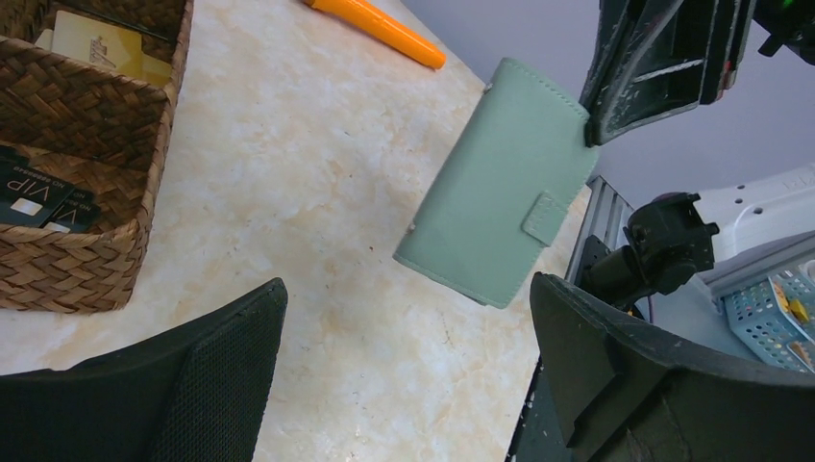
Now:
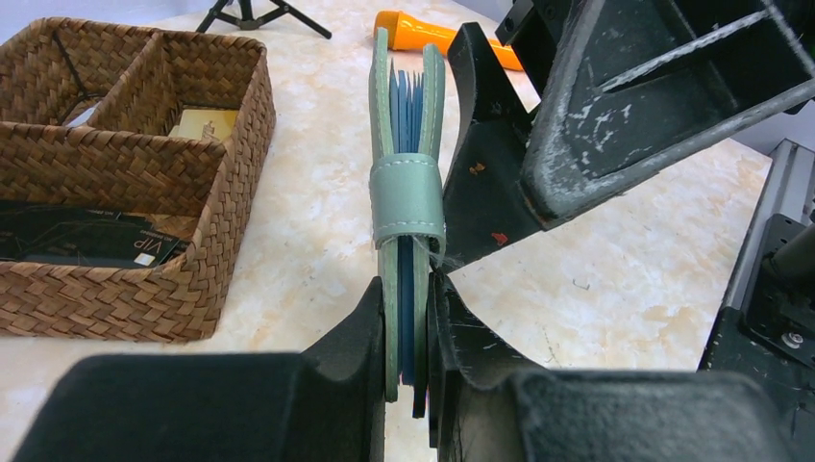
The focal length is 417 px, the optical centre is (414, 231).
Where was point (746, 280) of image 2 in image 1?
[572, 284]
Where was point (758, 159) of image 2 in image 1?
[584, 189]
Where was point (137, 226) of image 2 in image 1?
[9, 161]
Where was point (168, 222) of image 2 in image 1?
[49, 160]
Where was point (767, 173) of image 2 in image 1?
[588, 201]
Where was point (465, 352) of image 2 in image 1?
on the gripper
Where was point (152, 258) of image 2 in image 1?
[38, 206]
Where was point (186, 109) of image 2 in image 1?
[60, 9]
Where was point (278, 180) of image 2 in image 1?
[191, 131]
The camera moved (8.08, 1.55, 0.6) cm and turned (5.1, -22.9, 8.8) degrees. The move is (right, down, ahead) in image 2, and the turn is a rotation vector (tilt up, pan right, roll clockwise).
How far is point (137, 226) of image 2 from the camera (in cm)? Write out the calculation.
Same point in image 1: (9, 161)
Lens distortion: small
Without the rotation = (9, 161) rotated by (-5.1, 22.9, -8.8) degrees = (251, 248)
Disparity in x = 251 - 137 = 114 px
Pixels from centre = 251 - 414 = -163 px
Depth = (focal length * move right - pixels from centre * move ahead) / disparity = (417 * 8.08 - (-163) * 0.6) / 114 = (3369.36 - (-97.8)) / 114 = 3467.16 / 114 = 30.4 cm
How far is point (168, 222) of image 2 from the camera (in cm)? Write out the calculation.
Same point in image 1: (49, 160)
Lens distortion: small
Without the rotation = (49, 160) rotated by (-5.1, 22.9, -8.8) degrees = (275, 242)
Disparity in x = 275 - 168 = 107 px
Pixels from centre = 275 - 414 = -139 px
Depth = (focal length * move right - pixels from centre * move ahead) / disparity = (417 * 8.08 - (-139) * 0.6) / 107 = (3369.36 - (-83.4)) / 107 = 3452.76 / 107 = 32.3 cm
